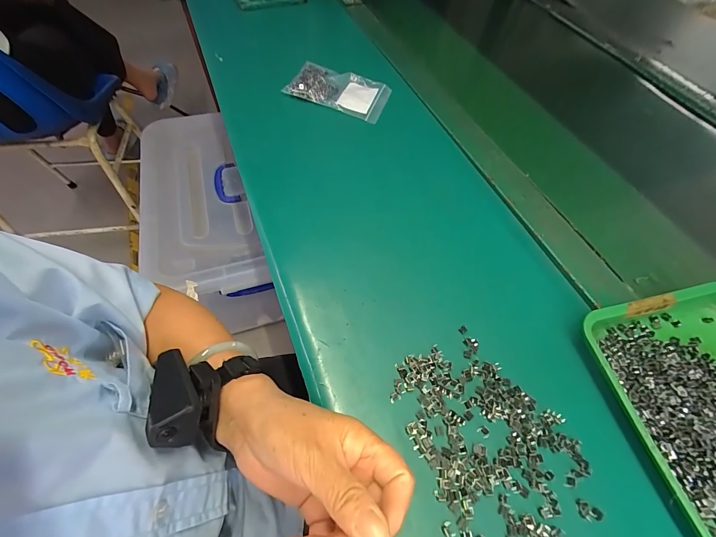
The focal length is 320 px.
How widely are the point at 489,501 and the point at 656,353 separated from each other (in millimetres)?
211

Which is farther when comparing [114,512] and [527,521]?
[527,521]

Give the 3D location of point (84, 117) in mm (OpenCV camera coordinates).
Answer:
(-742, -411, 867)

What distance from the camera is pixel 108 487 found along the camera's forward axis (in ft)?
0.573

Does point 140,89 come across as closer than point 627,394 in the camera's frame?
No

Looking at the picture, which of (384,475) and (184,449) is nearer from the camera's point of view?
(384,475)

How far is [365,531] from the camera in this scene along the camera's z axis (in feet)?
0.560

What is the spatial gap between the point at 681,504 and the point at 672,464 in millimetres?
27

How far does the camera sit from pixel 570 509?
24.3cm

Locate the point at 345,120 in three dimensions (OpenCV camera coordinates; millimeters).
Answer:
(-19, -232, 500)

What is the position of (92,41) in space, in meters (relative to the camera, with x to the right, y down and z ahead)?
(-0.873, -0.745, 1.048)

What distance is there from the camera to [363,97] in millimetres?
492

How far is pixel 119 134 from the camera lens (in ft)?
4.952

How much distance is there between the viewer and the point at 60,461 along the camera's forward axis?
15.9cm

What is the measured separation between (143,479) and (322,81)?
0.529 metres

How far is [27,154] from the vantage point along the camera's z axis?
114.9 cm

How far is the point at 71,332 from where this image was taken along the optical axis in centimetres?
21.9

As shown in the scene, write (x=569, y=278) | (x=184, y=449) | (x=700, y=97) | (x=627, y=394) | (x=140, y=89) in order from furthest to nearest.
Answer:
(x=140, y=89)
(x=700, y=97)
(x=569, y=278)
(x=627, y=394)
(x=184, y=449)

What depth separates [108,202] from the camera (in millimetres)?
1763

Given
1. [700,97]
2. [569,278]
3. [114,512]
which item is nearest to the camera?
[114,512]

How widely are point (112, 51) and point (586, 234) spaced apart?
1.583m

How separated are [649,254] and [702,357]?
13.2cm

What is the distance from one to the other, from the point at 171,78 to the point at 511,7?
1473mm
